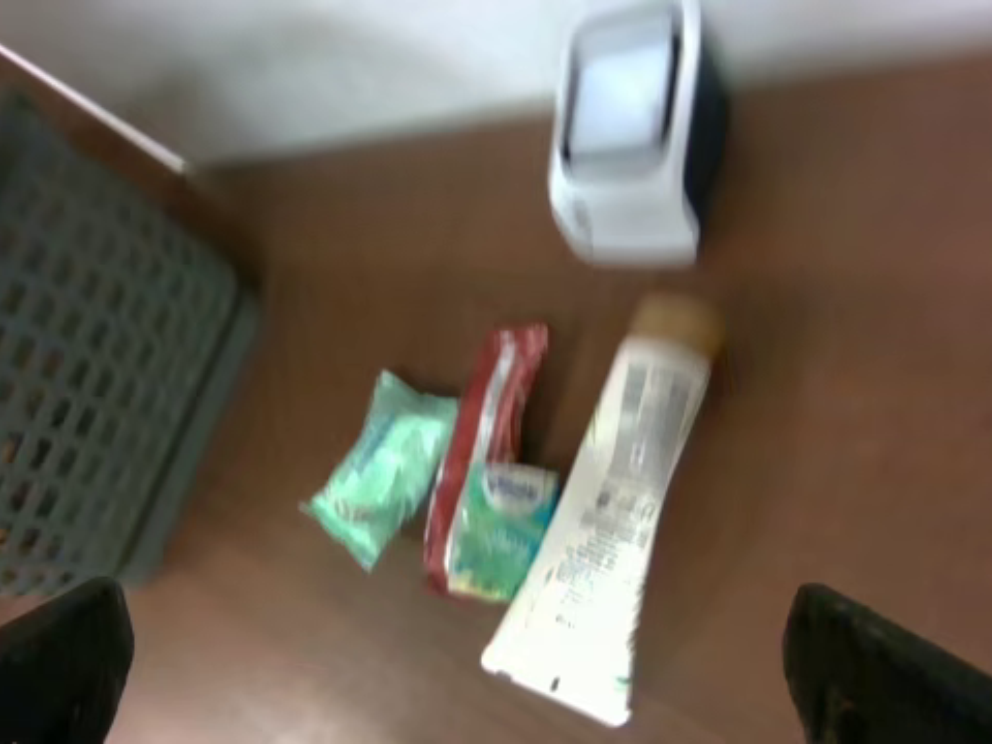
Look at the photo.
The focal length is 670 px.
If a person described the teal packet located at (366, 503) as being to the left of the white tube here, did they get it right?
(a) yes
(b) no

a

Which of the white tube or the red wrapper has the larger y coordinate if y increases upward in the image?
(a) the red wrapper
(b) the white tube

a

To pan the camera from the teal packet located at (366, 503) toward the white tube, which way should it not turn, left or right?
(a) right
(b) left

b

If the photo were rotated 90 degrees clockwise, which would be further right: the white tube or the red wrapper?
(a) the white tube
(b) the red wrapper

b

